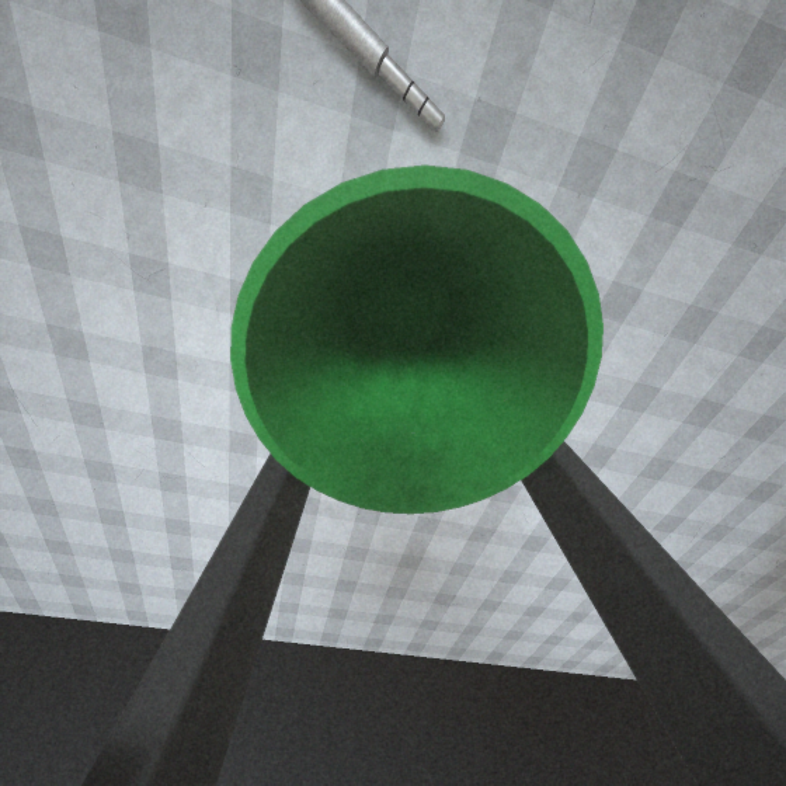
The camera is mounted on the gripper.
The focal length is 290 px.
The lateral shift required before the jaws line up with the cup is 0.2 in to the right.
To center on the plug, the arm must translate left.
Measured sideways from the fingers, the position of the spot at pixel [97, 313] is 6.4 in to the left.
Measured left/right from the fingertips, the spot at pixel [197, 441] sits 5.4 in to the left.
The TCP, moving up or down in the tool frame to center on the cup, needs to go 0.7 in up.
